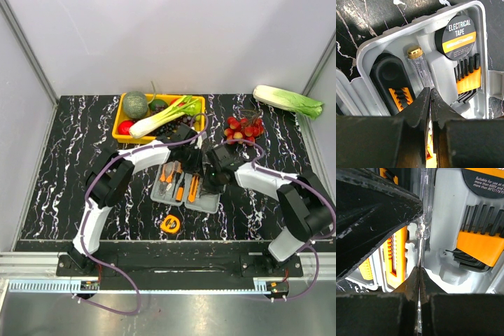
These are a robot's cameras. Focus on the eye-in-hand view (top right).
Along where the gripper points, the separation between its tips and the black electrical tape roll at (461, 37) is 41 millimeters.
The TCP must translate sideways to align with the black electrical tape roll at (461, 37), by 30 millimeters right.
